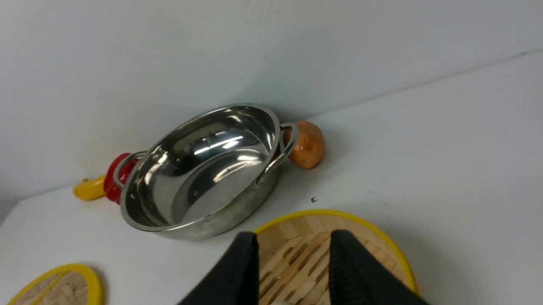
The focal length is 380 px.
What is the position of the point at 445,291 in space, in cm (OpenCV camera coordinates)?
(16.1, 12.9, 37.7)

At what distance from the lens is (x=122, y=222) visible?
63.2 centimetres

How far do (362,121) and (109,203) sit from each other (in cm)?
46.4

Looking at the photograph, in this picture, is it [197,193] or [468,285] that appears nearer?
[468,285]

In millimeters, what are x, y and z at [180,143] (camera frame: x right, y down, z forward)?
(-188, -30, 735)

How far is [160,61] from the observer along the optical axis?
673mm

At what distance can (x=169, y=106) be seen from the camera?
0.747 m

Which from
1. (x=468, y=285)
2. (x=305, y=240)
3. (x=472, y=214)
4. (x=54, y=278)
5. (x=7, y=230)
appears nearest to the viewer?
(x=468, y=285)

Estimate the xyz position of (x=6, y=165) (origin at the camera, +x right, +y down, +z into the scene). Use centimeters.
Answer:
(-66.2, 1.5, 93.6)

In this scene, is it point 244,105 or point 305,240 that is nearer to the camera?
point 305,240

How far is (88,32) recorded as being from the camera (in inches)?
25.40

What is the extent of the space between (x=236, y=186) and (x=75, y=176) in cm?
51.2

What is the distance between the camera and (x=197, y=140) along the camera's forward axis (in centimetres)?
74.0

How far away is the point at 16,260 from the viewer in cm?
67.9

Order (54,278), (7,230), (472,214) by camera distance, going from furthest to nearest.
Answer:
(7,230)
(54,278)
(472,214)

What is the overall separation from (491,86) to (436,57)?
0.310 feet

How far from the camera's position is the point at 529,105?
51.3cm

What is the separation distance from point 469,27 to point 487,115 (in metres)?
0.144

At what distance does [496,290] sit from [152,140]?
680 millimetres

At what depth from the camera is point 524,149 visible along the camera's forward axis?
464 millimetres

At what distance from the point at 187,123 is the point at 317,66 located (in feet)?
0.879

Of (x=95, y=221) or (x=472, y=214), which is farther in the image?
(x=95, y=221)

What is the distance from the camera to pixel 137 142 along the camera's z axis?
0.834 m
